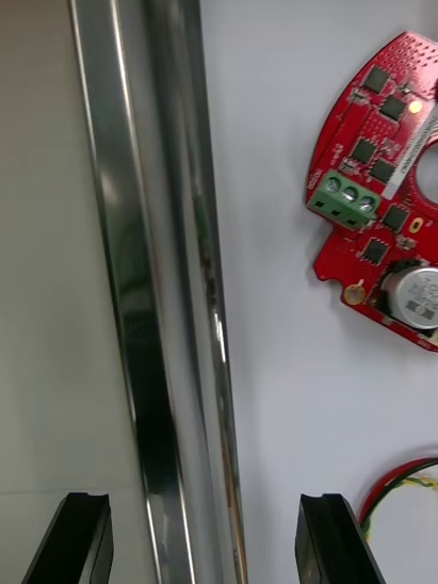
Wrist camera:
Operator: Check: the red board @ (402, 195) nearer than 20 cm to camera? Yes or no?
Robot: Yes
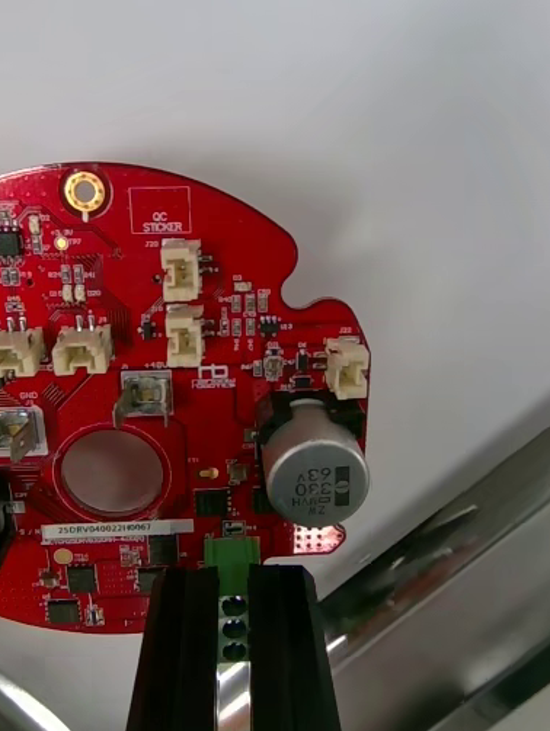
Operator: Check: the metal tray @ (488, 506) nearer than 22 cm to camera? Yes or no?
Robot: Yes
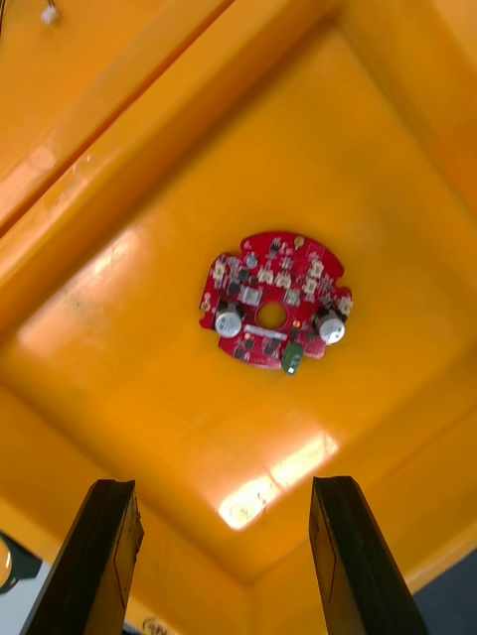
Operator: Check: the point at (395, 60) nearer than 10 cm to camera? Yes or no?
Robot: No
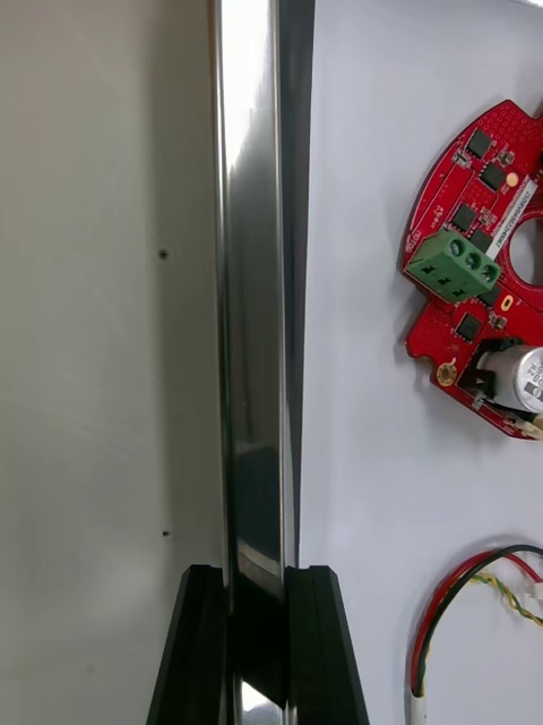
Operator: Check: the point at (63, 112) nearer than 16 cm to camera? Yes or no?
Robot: Yes
